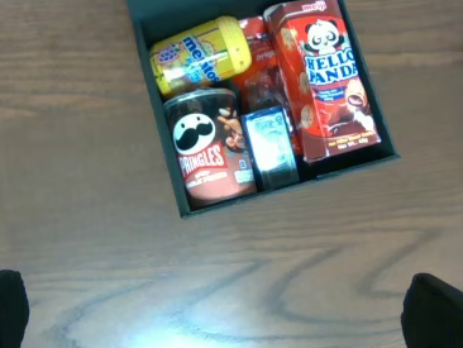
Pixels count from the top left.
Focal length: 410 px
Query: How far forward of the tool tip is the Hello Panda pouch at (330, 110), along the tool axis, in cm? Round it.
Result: About 27 cm
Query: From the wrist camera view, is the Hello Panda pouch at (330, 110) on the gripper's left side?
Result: No
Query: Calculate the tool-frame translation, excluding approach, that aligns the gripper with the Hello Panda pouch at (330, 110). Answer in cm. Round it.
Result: Right by 10 cm, down by 6 cm
